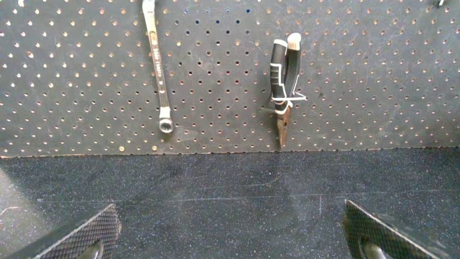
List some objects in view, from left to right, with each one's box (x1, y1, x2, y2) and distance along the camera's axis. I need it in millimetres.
- black pegboard: [0, 0, 460, 156], 319 mm
- silver combination wrench: [142, 0, 173, 133], 344 mm

